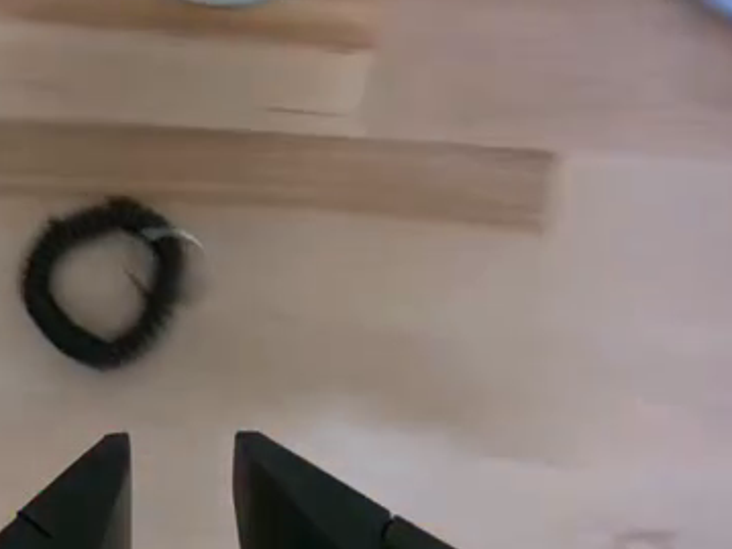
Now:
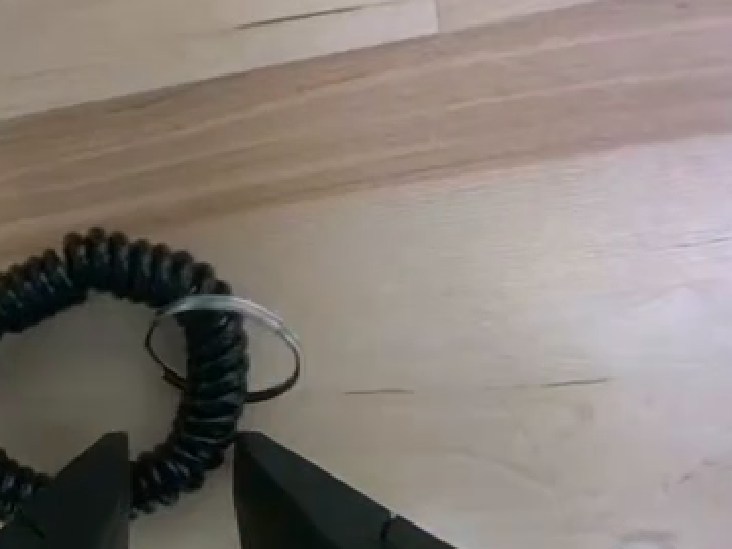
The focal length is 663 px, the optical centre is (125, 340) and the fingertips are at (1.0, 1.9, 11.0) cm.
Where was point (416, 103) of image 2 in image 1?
[344, 171]
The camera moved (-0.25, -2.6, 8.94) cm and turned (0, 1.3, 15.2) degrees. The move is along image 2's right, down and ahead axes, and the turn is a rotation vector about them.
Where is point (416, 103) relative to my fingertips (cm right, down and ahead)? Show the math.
In image 1: (344, 171)
Lens distortion: small
Corrected for the turn = (344, 171) rotated by (0, -1.3, -15.2) degrees = (276, 123)
Parallax in x = 276 - 416 = -140 px
Pixels from centre = 276 - 125 = 151 px
Depth = (focal length * move right - pixels from centre * move ahead) / parallax = (663 * (-0.25) - 151 * 8.94) / (-140) = (-165.75 - 1349.94) / (-140) = -1515.69 / (-140) = 10.8 cm
Right of the camera = (x - centre x) * depth / focal length = (416 - 125) * 10.8 / 663 = 4.7 cm
Down from the camera = (y - centre y) * depth / focal length = (103 - 340) * 10.8 / 663 = -3.9 cm
From the fingertips = (right, down, depth) - fingertips = (4.7, -3.9, 10.8) - (1.0, 1.9, 11.0) = (3.7, -5.8, -0.2) cm
Would the fingertips close on that exact spot? no
